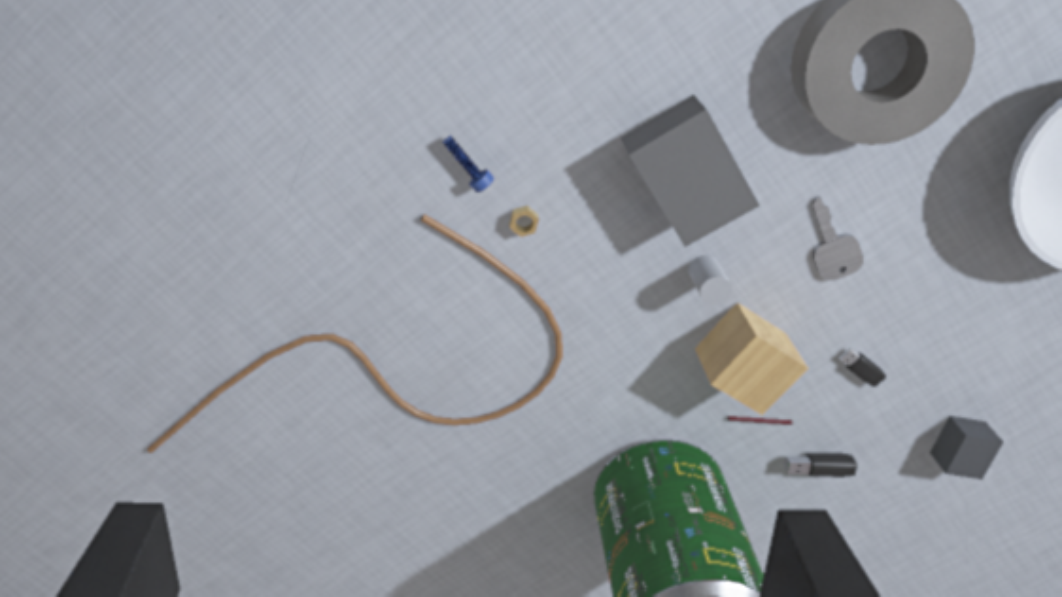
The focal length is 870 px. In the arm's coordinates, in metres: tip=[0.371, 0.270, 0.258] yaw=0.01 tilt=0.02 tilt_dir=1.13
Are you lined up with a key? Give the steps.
Key: at (834, 248)
Where the gripper would land: (466, 61)
Error right in the picture ≈ 0.181 m
Error up in the picture ≈ -0.092 m
Picture right, in the arm's axes = (cos(yaw), sin(yaw)) = (cos(0.01), sin(0.01)) = (1.000, 0.010)
Picture up, in the arm's axes = (-sin(yaw), cos(yaw)) = (-0.010, 1.000)
Move = error right × picture right + error up × picture up = 0.181 × (1.000, 0.010) + (-0.092) × (-0.010, 1.000) = (0.182, -0.090) m
New position = tip + move = (0.371, 0.270) + (0.182, -0.090) = (0.553, 0.180) m
Distance to move = √(0.182² + (-0.090)²) = 0.203 m
Lined up (within 0.02 m)? 0.203 ≥ 0.02, so no
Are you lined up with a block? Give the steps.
Block: at (690, 170)
Where the gripper would land: (466, 61)
Error right in the picture ≈ 0.101 m
Error up in the picture ≈ -0.044 m
Picture right, in the arm's axes = (cos(yaw), sin(yaw)) = (cos(0.01), sin(0.01)) = (1.000, 0.010)
Picture up, in the arm's axes = (-sin(yaw), cos(yaw)) = (-0.010, 1.000)
Move = error right × picture right + error up × picture up = 0.101 × (1.000, 0.010) + (-0.044) × (-0.010, 1.000) = (0.101, -0.043) m
New position = tip + move = (0.371, 0.270) + (0.101, -0.043) = (0.472, 0.227) m
Distance to move = √(0.101² + (-0.043)²) = 0.110 m
Lined up (within 0.02 m)? 0.110 ≥ 0.02, so no
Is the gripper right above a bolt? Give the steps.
Bolt: at (469, 167)
Where the gripper would land: (466, 61)
Error right in the picture ≈ 0.002 m
Error up in the picture ≈ -0.048 m
Picture right, in the arm's axes = (cos(yaw), sin(yaw)) = (cos(0.01), sin(0.01)) = (1.000, 0.010)
Picture up, in the arm's axes = (-sin(yaw), cos(yaw)) = (-0.010, 1.000)
Move = error right × picture right + error up × picture up = 0.002 × (1.000, 0.010) + (-0.048) × (-0.010, 1.000) = (0.002, -0.048) m
New position = tip + move = (0.371, 0.270) + (0.002, -0.048) = (0.373, 0.222) m
Distance to move = √(0.002² + (-0.048)²) = 0.048 m
Lined up (within 0.02 m)? 0.048 ≥ 0.02, so no
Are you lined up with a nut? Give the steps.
Nut: at (524, 229)
Where the gripper would land: (466, 61)
Error right in the picture ≈ 0.028 m
Error up in the picture ≈ -0.081 m
Picture right, in the arm's axes = (cos(yaw), sin(yaw)) = (cos(0.01), sin(0.01)) = (1.000, 0.010)
Picture up, in the arm's axes = (-sin(yaw), cos(yaw)) = (-0.010, 1.000)
Move = error right × picture right + error up × picture up = 0.028 × (1.000, 0.010) + (-0.081) × (-0.010, 1.000) = (0.029, -0.081) m
New position = tip + move = (0.371, 0.270) + (0.029, -0.081) = (0.400, 0.189) m
Distance to move = √(0.029² + (-0.081)²) = 0.086 m
Lined up (within 0.02 m)? 0.086 ≥ 0.02, so no
